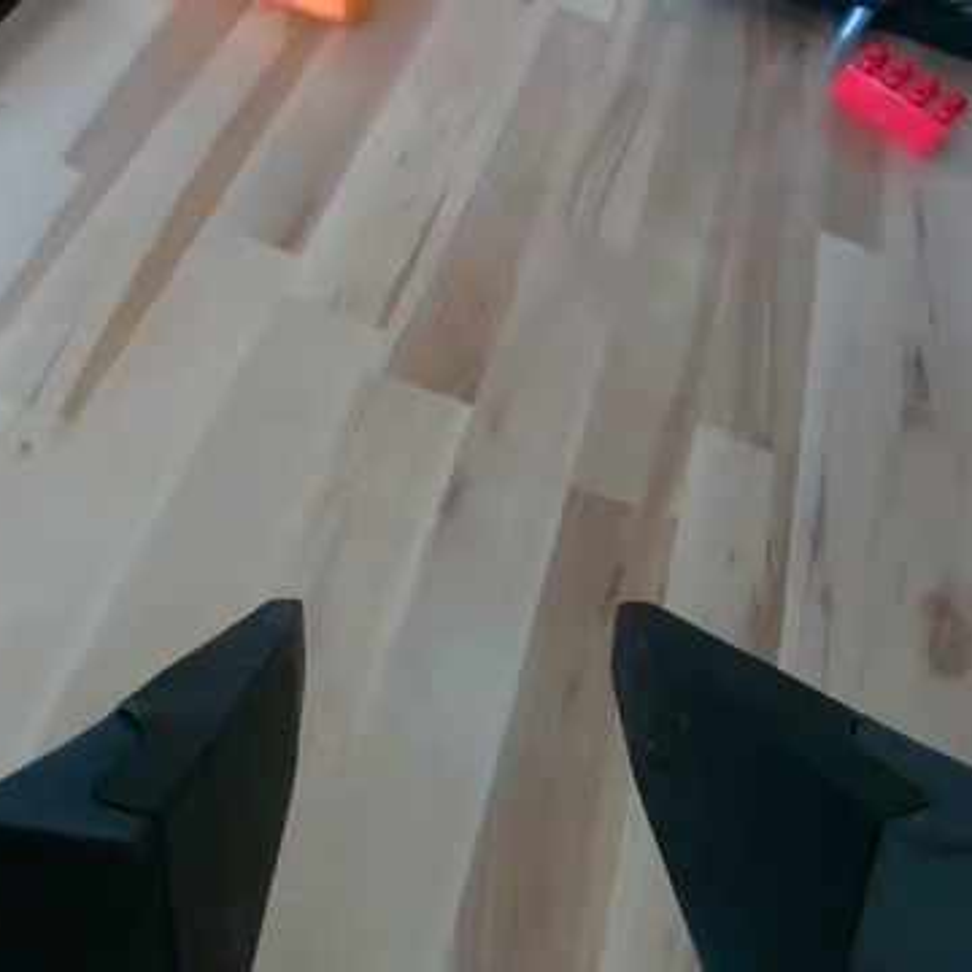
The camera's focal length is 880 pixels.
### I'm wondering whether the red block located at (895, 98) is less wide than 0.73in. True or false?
false

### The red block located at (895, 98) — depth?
Around 18.3in.

